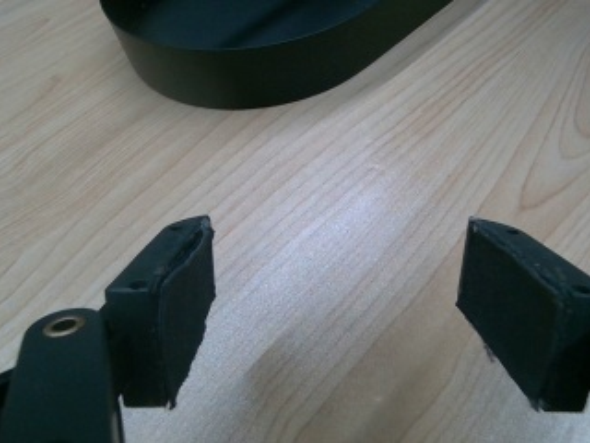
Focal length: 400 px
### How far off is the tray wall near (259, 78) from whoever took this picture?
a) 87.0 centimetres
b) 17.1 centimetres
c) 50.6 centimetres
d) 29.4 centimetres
b)

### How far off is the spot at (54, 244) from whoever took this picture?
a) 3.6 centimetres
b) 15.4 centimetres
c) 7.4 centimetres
b)

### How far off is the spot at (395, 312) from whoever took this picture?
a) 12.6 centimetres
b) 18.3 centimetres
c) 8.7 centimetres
a)

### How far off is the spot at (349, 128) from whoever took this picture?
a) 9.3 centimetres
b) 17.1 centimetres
b)

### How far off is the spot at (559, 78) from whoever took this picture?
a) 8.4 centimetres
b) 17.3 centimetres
b)

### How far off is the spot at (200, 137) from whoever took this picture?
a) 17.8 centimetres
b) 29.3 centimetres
a)

